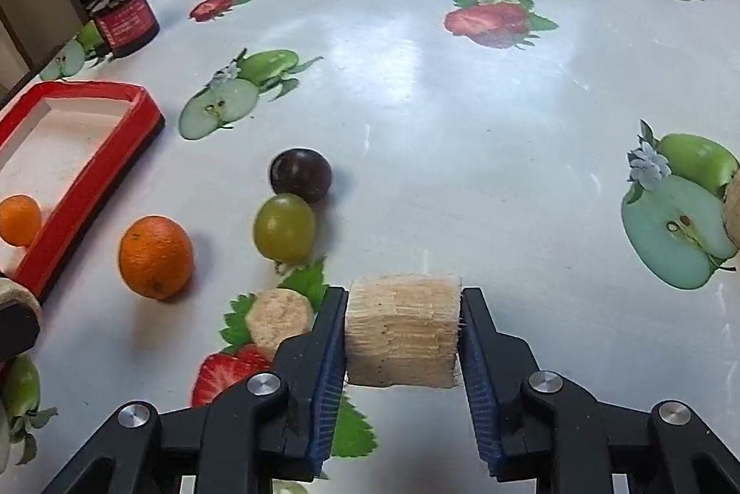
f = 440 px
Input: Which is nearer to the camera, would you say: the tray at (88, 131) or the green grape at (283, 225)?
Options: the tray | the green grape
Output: the green grape
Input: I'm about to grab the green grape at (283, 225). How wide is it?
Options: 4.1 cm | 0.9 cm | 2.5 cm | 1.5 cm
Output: 2.5 cm
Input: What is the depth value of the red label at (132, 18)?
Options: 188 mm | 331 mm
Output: 331 mm
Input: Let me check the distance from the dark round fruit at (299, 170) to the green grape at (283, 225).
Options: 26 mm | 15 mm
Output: 26 mm
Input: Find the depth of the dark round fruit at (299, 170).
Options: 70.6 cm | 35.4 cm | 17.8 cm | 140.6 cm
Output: 17.8 cm
